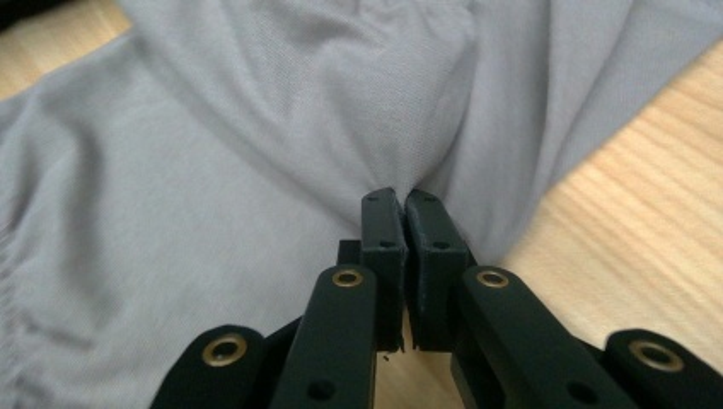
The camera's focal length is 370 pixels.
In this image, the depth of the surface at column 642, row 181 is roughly 12.4 cm.
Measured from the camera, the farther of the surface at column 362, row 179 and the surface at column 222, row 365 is the surface at column 362, row 179.
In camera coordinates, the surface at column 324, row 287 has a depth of 6.9 cm.
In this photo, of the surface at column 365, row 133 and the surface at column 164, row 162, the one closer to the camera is the surface at column 365, row 133.
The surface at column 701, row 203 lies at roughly 11.8 cm from the camera.
